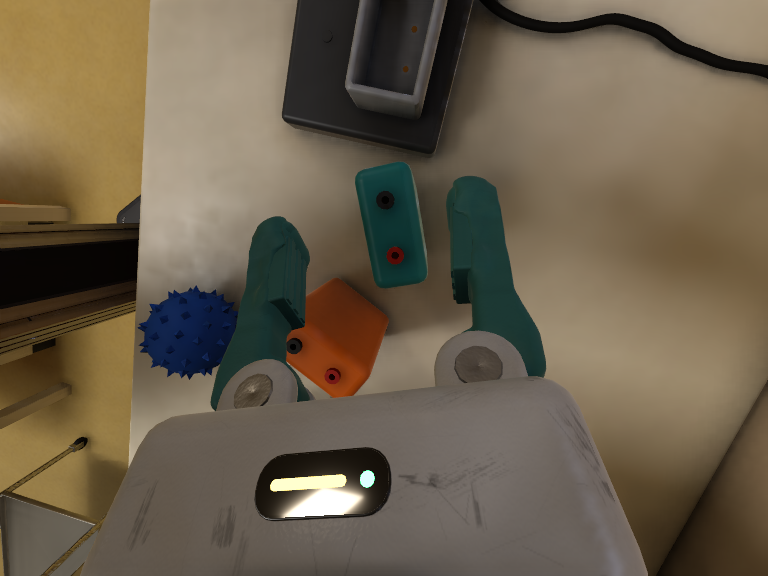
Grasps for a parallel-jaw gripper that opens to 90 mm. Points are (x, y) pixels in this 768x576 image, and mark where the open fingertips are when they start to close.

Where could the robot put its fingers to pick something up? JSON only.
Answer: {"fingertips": [[353, 234], [439, 217]]}

